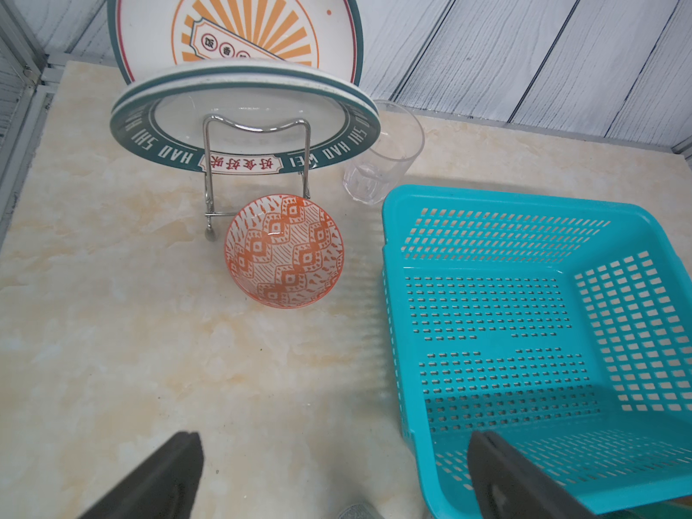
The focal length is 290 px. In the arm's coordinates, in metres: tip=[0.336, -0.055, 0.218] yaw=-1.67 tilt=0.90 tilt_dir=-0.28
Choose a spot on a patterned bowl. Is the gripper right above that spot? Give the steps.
Patterned bowl: at (283, 244)
Where the gripper would land: (280, 420)
Offset right in the image ≈ -0.008 m
Offset up in the image ≈ 0.170 m
Image right, in the arm's axes = (cos(yaw), sin(yaw)) = (cos(-1.67), sin(-1.67)) = (-0.099, -0.995)
Image up, in the arm's axes = (-sin(yaw), cos(yaw)) = (0.995, -0.099)
Move = offset right × image right + offset up × image up = -0.008 × (-0.099, -0.995) + 0.170 × (0.995, -0.099) = (0.170, -0.009) m
New position = tip + move = (0.336, -0.055) + (0.170, -0.009) = (0.506, -0.064) m
Distance to move = √(0.170² + (-0.009)²) = 0.170 m
Lined up (within 0.02 m)? 0.170 ≥ 0.02, so no
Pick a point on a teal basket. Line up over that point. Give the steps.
Teal basket: at (557, 343)
Where the gripper would land: (280, 420)
Offset right in the image ≈ 0.347 m
Offset up in the image ≈ 0.081 m
Image right, in the arm's axes = (cos(yaw), sin(yaw)) = (cos(-1.67), sin(-1.67)) = (-0.099, -0.995)
Image up, in the arm's axes = (-sin(yaw), cos(yaw)) = (0.995, -0.099)
Move = offset right × image right + offset up × image up = 0.347 × (-0.099, -0.995) + 0.081 × (0.995, -0.099) = (0.046, -0.353) m
New position = tip + move = (0.336, -0.055) + (0.046, -0.353) = (0.382, -0.408) m
Distance to move = √(0.046² + (-0.353)²) = 0.356 m
Lined up already (within 0.02 m)? 0.356 ≥ 0.02, so no
